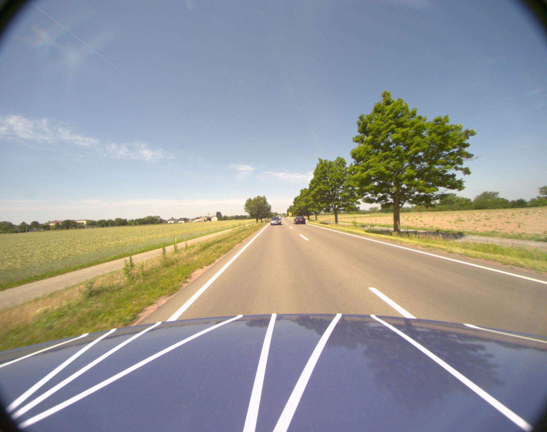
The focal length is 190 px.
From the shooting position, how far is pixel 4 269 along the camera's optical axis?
9.26 metres

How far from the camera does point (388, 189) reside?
44.8 ft

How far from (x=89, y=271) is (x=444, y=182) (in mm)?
23305

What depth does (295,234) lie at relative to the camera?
17121 mm

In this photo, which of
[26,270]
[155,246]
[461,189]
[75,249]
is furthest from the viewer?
[155,246]

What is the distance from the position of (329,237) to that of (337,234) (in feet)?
6.49

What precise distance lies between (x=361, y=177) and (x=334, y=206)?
17887 mm

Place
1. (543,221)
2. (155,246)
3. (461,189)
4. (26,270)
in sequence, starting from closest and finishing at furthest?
(26,270), (461,189), (155,246), (543,221)

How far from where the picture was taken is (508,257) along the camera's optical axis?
21.5ft

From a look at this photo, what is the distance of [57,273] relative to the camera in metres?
10.2

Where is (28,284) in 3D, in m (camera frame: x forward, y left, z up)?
(8.76, 11.22, -3.01)

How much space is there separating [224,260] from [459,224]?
33.7 metres

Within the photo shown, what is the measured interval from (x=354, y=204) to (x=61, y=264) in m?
29.4

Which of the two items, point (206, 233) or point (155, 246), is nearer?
point (155, 246)

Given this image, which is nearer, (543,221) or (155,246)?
(155,246)

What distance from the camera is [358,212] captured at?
28.7m

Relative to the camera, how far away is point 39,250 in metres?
15.0

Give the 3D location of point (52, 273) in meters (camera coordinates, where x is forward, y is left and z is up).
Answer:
(10.21, 11.79, -2.95)

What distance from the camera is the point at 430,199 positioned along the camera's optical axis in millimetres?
13562

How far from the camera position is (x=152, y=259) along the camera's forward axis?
496 inches

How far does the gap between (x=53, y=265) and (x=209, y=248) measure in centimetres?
840

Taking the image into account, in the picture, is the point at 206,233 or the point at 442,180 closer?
the point at 442,180

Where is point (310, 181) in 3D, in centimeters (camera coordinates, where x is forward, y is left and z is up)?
(3020, -558, 571)
